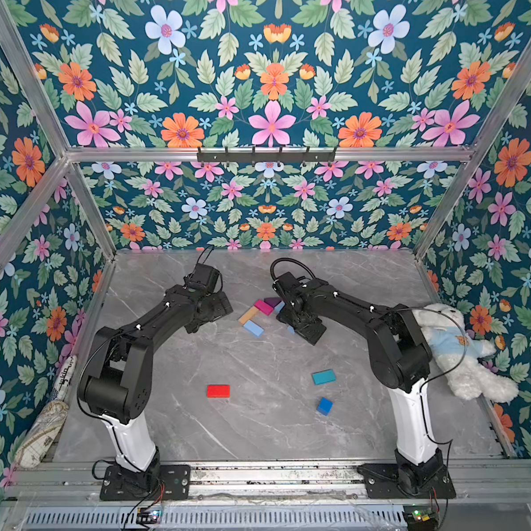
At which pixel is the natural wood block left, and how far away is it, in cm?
(253, 311), 104.6 cm
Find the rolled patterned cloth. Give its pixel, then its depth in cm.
(48, 423), 81.2 cm
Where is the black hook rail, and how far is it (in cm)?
(225, 156), 93.1 cm
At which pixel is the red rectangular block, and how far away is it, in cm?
(212, 391), 90.3 cm
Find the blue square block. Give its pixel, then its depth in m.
(325, 405), 0.860 m
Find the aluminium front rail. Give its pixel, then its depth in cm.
(27, 480), 77.3 cm
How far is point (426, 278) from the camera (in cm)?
120.5
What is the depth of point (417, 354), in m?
0.576
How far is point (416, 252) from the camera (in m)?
1.250
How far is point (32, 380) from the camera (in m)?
0.847
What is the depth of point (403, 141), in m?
0.939
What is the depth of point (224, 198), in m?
1.094
